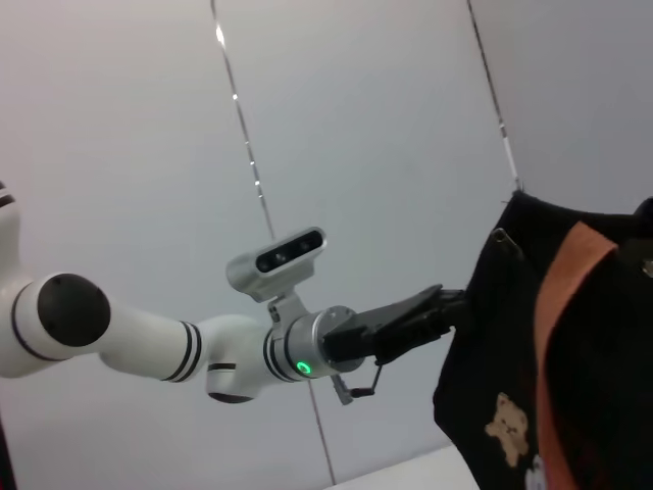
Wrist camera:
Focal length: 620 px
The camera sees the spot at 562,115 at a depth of 88 centimetres.
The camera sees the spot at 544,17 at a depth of 86 centimetres.
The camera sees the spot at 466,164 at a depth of 96 centimetres.
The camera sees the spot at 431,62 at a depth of 96 centimetres.
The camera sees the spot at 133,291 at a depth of 85 centimetres.
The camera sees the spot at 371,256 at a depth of 92 centimetres.
